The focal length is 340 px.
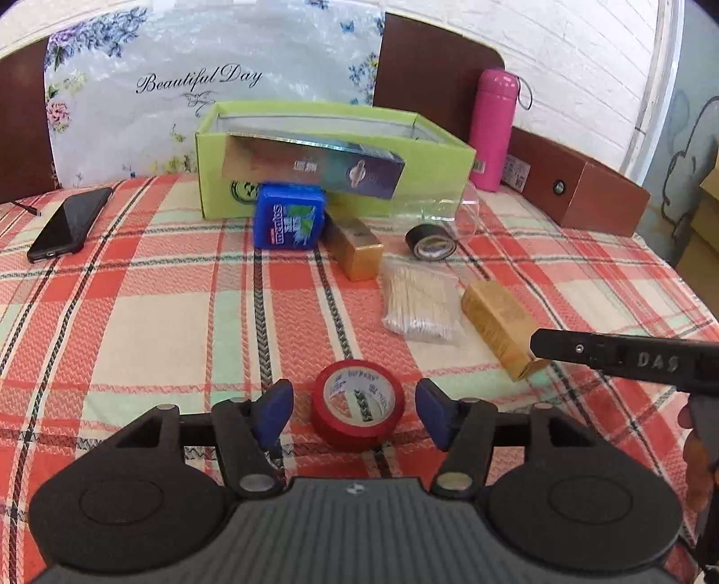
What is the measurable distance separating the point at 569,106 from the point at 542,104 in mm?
80

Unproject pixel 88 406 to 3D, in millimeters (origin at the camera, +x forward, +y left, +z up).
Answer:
(136, 149, -57)

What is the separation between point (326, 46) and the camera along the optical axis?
334 mm

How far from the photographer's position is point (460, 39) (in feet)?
1.166

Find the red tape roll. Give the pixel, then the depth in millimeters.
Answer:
(358, 404), 171 millimeters

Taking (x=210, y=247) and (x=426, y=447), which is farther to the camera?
(x=210, y=247)

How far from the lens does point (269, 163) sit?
0.746ft

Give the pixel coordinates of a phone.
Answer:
[69, 225]

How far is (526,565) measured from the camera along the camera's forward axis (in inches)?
1.40

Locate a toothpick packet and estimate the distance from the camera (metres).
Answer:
(420,306), 0.229 metres

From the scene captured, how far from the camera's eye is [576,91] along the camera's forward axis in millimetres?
450

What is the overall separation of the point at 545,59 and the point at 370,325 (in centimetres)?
58.7

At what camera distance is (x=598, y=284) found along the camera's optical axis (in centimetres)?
32.8

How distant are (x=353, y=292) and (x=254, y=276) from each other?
75 mm

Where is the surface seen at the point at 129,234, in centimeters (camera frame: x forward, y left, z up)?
(25.6, 21.0, 6.5)

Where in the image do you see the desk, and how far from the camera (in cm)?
(134, 315), 19.2 cm

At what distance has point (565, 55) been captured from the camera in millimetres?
395

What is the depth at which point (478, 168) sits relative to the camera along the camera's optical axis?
0.449m

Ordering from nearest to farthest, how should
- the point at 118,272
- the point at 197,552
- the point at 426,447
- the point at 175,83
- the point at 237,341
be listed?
the point at 197,552, the point at 426,447, the point at 237,341, the point at 118,272, the point at 175,83

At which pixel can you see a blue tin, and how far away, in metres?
(287, 223), 0.253 metres

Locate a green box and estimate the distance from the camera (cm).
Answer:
(438, 172), 31.5 cm

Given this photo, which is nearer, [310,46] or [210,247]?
[210,247]

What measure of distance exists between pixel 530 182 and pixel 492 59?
210 mm
